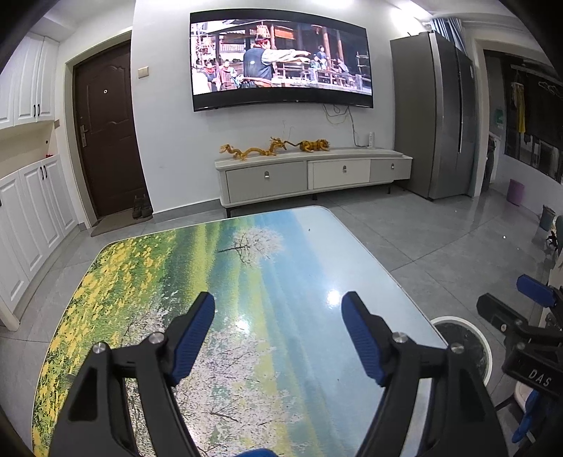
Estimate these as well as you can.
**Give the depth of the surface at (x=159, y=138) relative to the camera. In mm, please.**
1339

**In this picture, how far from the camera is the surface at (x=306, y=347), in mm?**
213

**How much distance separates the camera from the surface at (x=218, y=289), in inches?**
12

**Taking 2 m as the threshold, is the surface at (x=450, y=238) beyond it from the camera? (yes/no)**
no

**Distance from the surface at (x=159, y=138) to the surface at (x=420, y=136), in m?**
2.30

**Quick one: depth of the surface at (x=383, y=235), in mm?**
1260

